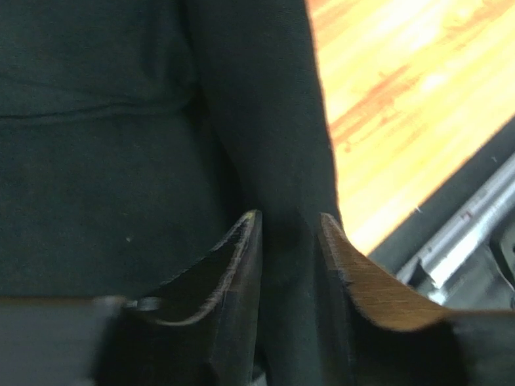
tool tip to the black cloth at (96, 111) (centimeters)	8
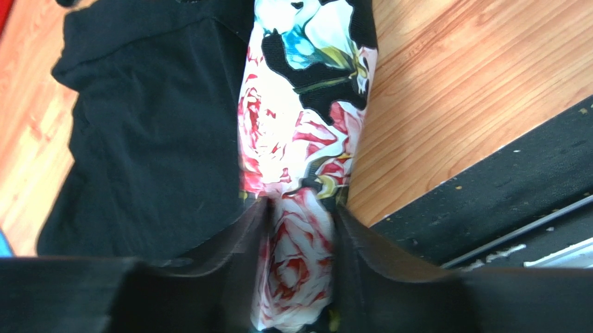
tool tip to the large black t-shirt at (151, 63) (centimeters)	17
